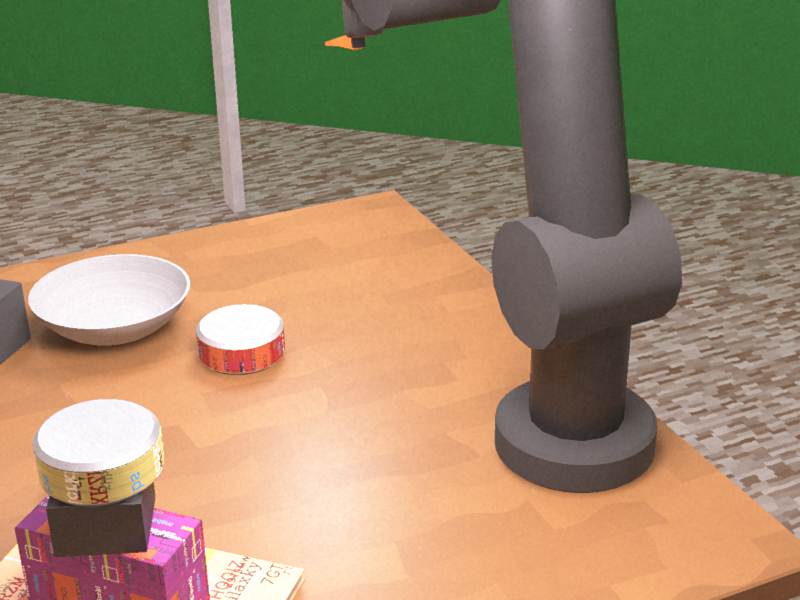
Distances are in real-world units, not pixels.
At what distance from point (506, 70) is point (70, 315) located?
118.10 inches

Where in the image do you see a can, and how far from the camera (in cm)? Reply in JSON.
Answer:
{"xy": [240, 339], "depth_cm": 125.2}

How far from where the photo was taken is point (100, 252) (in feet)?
4.921

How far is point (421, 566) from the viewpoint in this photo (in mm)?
1011

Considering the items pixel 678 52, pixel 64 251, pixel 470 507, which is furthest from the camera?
pixel 678 52

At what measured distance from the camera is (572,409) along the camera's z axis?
3.554 ft

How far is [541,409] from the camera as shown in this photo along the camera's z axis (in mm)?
1101

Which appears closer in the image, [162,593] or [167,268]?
[162,593]

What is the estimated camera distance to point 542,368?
1.084m

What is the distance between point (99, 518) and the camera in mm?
879

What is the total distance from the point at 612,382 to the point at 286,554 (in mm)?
298

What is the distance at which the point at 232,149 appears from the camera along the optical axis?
3.760m

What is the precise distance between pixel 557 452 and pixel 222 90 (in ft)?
9.116

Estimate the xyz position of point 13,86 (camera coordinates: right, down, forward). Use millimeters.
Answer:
(-1407, -777, 4785)

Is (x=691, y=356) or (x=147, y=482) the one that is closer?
(x=147, y=482)

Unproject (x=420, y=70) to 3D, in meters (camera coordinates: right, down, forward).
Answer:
(0.067, -0.745, 4.269)

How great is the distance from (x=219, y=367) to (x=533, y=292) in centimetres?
36.4

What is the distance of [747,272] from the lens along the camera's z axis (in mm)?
3486
